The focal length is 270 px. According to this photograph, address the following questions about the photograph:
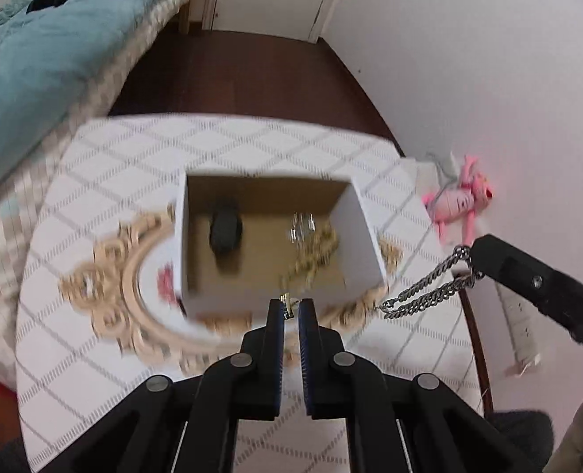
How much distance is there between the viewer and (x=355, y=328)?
0.919 feet

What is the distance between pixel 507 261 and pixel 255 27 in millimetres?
2281

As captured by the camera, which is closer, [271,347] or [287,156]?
[271,347]

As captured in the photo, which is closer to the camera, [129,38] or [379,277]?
[379,277]

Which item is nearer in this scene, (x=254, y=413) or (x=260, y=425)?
(x=254, y=413)

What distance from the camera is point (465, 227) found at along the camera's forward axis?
0.766 metres

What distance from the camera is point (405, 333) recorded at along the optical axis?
11.51 inches

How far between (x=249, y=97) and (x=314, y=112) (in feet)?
1.092

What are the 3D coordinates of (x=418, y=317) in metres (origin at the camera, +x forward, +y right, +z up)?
(0.308, 0.161, -0.102)

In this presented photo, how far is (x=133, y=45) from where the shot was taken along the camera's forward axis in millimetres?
489

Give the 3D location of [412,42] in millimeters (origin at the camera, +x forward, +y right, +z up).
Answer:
(932, 566, 901)

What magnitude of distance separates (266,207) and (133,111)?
3.487 ft

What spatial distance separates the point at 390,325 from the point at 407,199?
8.47 inches

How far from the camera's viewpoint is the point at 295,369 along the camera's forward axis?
242 millimetres

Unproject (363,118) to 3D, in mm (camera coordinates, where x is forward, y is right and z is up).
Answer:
(1376, 402, 658)

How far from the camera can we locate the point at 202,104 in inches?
42.30

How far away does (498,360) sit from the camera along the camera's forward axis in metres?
0.656

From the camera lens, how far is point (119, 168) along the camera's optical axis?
294 millimetres

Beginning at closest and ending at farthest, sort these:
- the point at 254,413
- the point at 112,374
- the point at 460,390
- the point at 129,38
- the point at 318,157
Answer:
the point at 254,413 → the point at 112,374 → the point at 460,390 → the point at 318,157 → the point at 129,38

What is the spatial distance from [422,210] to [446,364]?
0.803ft

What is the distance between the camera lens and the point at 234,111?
3.616 feet

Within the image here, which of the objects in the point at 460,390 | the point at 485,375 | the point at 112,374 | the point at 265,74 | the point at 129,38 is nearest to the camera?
the point at 112,374

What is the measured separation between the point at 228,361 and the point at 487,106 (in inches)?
40.43
